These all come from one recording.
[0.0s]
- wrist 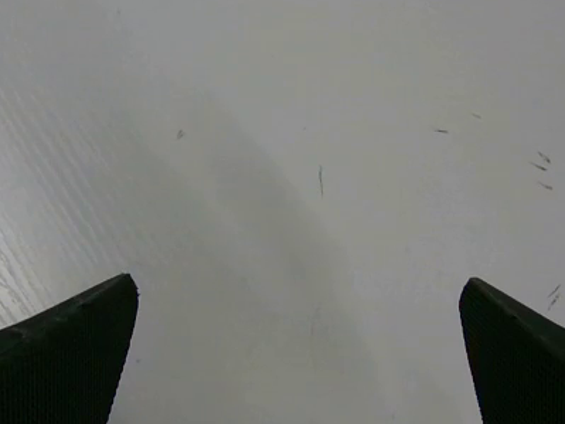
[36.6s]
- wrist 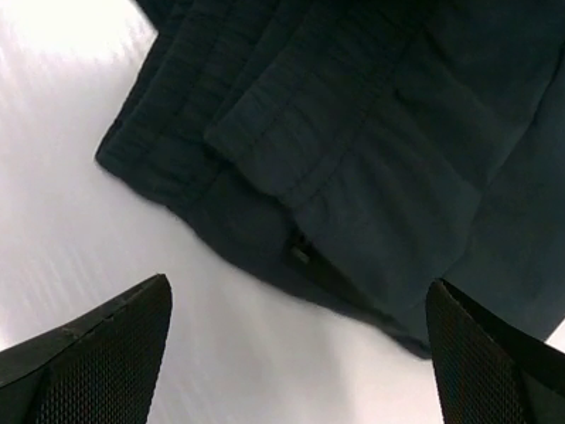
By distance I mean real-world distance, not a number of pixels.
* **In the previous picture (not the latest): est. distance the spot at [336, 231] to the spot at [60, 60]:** 0.14 m
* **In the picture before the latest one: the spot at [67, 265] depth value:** 0.21 m
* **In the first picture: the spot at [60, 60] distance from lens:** 0.24 m
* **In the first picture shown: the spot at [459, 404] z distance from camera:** 0.25 m
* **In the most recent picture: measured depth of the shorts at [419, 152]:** 0.20 m
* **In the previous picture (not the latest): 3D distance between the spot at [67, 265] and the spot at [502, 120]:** 0.27 m
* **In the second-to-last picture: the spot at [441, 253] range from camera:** 0.28 m
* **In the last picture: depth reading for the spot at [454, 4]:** 0.20 m
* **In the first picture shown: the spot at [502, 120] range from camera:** 0.34 m
